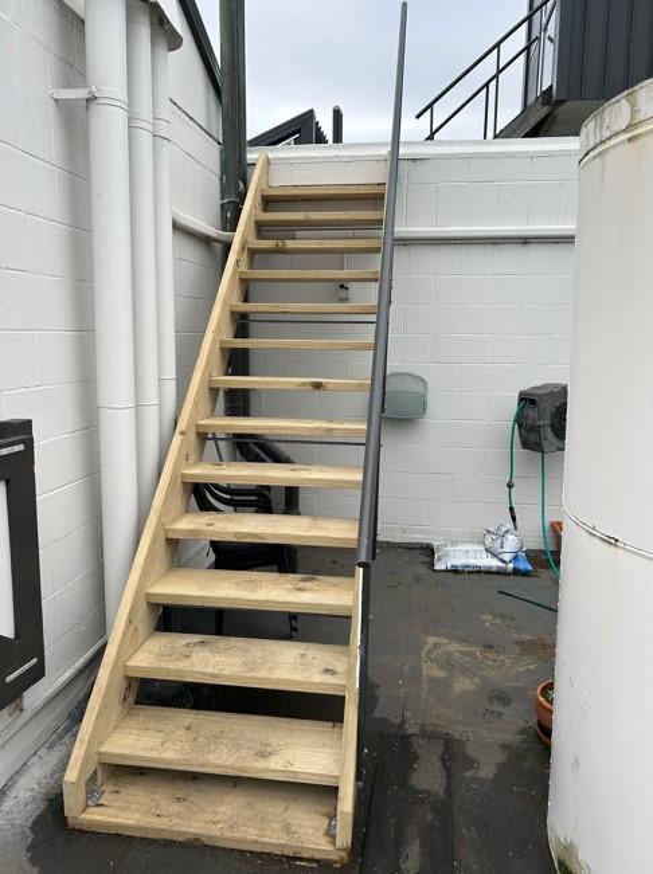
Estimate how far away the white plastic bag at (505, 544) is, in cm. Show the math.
Endpoints: (485, 529), (515, 558)
True size ~ 26.5 cm
Size in pixels = sqrt((515 - 485)**2 + (558 - 529)**2) = 42 px
Focal length ~ 660 px
Depth = focal length * true size / size in pixels = 660 * 26.5 / 42 = 416.4 cm
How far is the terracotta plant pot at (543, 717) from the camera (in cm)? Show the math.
Endpoints: (549, 680), (547, 745)
True size ~ 24.1 cm
Size in pixels = sqrt((549 - 547)**2 + (745 - 680)**2) = 65 px
Depth = focal length * true size / size in pixels = 660 * 24.1 / 65 = 244.7 cm
